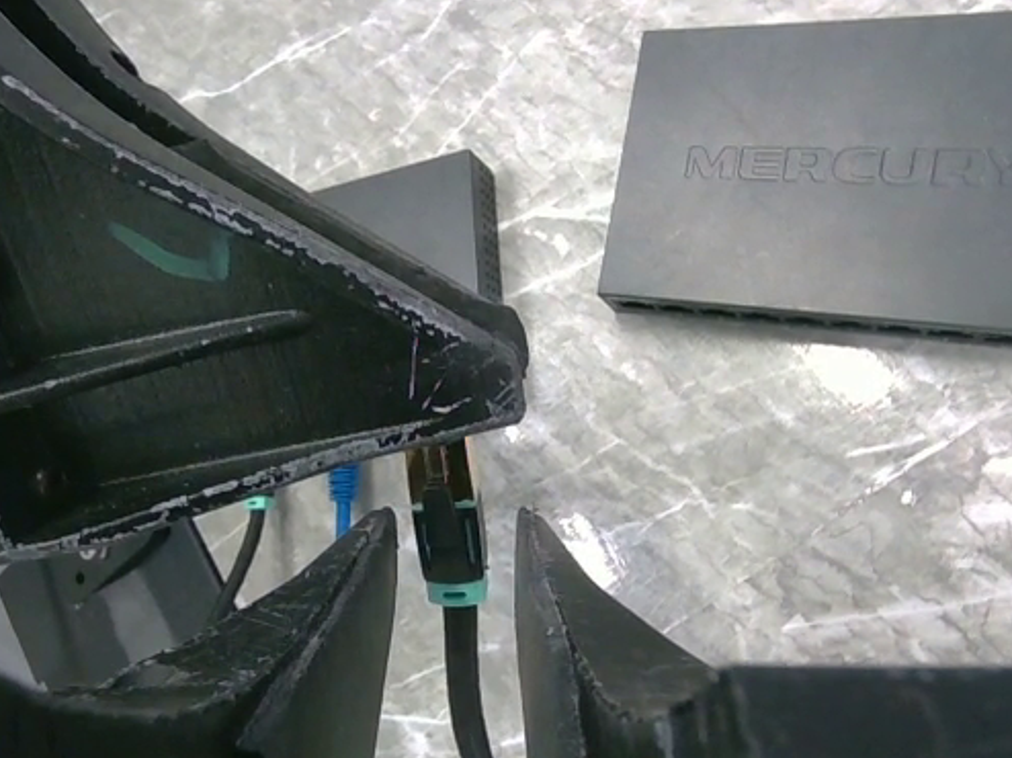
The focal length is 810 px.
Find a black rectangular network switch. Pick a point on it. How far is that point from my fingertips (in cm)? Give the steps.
Where the fingertips would meet: at (451, 532), depth ~ 14.9 cm
Black rectangular network switch: at (912, 175), depth ~ 25.1 cm
Ahead = object depth - fingertip depth = 25.1 - 14.9 = 10.2 cm
Right of the fingertips ~ 14.1 cm
Down from the fingertips ~ -9.9 cm
Total distance = sqrt(ahead**2 + right**2 + down**2) = sqrt(10.2**2 + 14.1**2 + (-9.9)**2) = 20.0 cm
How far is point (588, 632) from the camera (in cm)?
8.9
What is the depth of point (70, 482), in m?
0.128
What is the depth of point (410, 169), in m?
0.326
